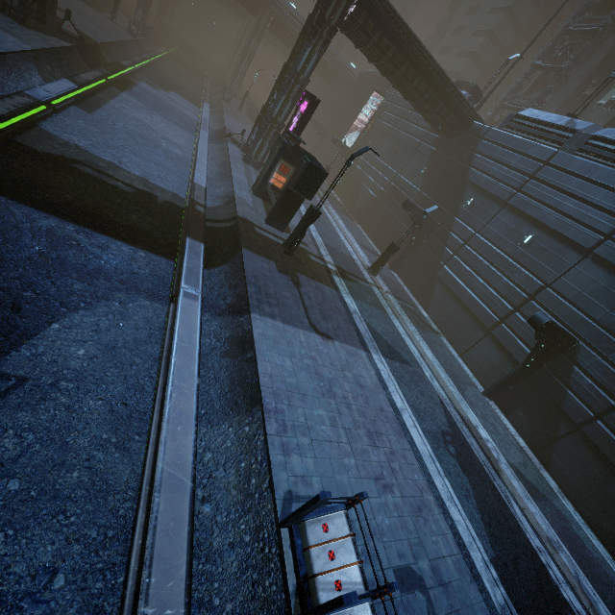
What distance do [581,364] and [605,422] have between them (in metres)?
2.50

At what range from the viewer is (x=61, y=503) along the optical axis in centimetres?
478

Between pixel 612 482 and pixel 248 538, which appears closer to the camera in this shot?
pixel 248 538

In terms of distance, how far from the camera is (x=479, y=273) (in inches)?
766

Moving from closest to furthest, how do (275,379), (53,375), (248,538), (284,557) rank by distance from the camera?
1. (284,557)
2. (248,538)
3. (53,375)
4. (275,379)

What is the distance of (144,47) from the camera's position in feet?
122

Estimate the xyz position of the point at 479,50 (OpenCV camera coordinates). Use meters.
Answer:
(26.00, -38.74, 46.34)

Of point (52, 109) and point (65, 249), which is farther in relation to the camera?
point (52, 109)

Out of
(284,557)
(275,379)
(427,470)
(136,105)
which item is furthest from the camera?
(136,105)

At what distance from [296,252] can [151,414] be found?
10601mm

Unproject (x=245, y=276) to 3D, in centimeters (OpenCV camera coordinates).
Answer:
(-218, -110, 1082)

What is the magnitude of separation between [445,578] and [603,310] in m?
14.4

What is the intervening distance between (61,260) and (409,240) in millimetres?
23105

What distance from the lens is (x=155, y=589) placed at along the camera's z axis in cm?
415

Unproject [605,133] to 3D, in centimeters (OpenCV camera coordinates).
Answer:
(1639, -958, 1689)

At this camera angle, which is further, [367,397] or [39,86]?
[39,86]

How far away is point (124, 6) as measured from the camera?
51062 millimetres

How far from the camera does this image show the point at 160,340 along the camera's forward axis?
8.08 metres

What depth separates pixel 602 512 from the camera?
40.5ft

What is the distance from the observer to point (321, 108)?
51.4 m

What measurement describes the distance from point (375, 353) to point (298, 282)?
428 cm

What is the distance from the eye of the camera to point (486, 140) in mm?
22484

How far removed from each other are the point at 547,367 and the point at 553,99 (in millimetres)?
33839
